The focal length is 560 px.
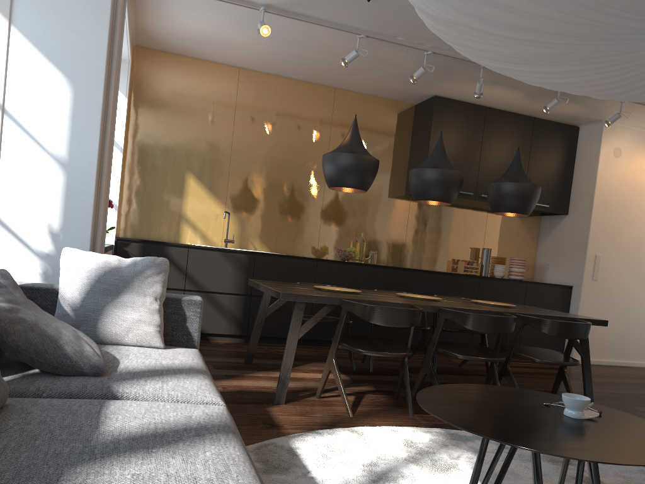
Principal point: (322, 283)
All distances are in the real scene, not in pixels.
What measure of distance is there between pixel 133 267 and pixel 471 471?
5.96 ft

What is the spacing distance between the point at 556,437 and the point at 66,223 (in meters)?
2.48

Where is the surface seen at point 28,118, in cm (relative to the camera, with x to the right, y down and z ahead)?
(-147, -83, 278)

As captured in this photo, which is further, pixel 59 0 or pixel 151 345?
pixel 59 0

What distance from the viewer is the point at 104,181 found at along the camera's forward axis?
304 cm

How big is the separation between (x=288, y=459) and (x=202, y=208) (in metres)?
3.88

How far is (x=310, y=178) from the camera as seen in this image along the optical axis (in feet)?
20.3

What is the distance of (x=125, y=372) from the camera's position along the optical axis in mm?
1977

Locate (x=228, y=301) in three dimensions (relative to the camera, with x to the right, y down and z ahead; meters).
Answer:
(-0.89, 0.17, 5.31)

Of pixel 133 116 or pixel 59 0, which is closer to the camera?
pixel 59 0

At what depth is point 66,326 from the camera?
78.9 inches

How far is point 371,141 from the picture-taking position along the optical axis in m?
6.37

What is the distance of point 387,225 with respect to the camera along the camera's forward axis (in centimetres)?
651

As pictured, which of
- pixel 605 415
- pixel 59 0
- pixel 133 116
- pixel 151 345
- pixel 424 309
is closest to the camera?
pixel 605 415

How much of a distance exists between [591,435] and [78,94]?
276 centimetres

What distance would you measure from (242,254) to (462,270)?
2.78 meters

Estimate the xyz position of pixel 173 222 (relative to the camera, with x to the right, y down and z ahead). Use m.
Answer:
(-1.54, -0.63, 5.78)

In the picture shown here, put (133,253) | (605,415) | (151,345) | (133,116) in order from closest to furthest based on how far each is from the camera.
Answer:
(605,415), (151,345), (133,253), (133,116)

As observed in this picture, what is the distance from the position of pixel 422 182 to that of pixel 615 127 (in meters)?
3.62

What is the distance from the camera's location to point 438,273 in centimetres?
598

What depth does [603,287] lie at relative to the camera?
6.50m

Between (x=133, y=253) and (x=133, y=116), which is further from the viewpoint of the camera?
(x=133, y=116)

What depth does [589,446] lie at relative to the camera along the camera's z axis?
1577 mm
